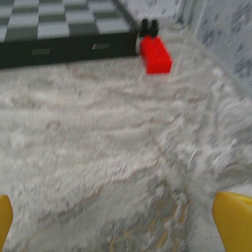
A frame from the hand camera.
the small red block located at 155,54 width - 3.3 cm
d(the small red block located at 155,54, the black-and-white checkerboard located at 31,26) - 17.3 cm
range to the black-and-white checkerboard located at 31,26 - 27.6 cm
